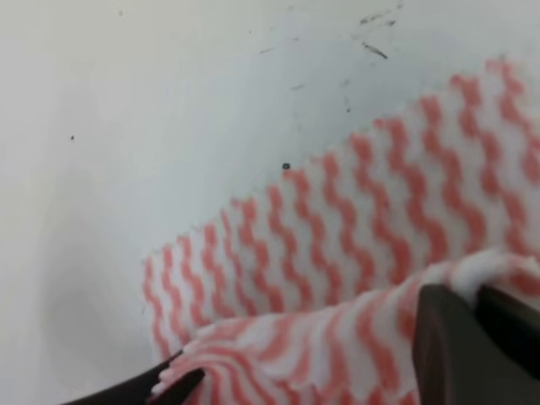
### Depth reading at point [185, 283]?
25 cm

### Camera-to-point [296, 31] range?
24 cm

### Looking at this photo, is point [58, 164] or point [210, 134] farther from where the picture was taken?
point [58, 164]

